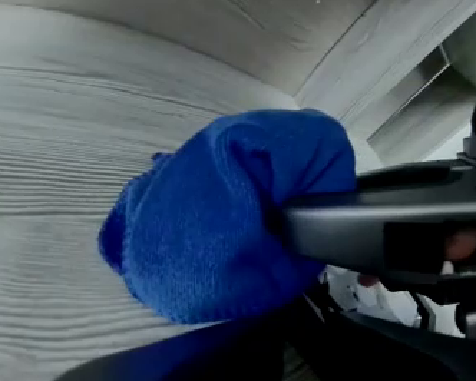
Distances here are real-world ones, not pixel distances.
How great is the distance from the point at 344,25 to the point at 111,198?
360mm

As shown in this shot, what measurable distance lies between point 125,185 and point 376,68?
0.946ft

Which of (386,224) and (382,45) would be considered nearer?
(386,224)

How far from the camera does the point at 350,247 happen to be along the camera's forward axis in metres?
0.063

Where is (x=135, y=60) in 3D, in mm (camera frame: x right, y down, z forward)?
(-103, -122, 197)

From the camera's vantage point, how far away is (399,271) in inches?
2.11

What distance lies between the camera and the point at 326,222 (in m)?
0.066

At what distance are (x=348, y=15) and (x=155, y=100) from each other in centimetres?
29.2

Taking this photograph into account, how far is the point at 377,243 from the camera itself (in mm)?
57

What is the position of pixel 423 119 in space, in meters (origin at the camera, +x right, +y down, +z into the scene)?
(0.389, -0.172, 0.351)

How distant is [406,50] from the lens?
18.1 centimetres

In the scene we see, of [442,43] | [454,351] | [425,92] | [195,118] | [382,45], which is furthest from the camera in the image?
[425,92]

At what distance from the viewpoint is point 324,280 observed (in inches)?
4.70

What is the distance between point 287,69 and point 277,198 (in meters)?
0.311

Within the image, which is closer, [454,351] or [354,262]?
[454,351]

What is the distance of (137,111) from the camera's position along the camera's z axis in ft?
0.515

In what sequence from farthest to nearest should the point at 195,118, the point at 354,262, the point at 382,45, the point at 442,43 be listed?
the point at 442,43
the point at 382,45
the point at 195,118
the point at 354,262

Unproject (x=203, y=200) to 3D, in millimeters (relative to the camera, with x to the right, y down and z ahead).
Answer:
(-11, 3, 70)

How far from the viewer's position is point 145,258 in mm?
69

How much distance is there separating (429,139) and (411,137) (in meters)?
0.040

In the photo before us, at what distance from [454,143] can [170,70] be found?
1.704ft

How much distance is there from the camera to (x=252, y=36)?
0.271 m

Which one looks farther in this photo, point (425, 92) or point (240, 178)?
point (425, 92)
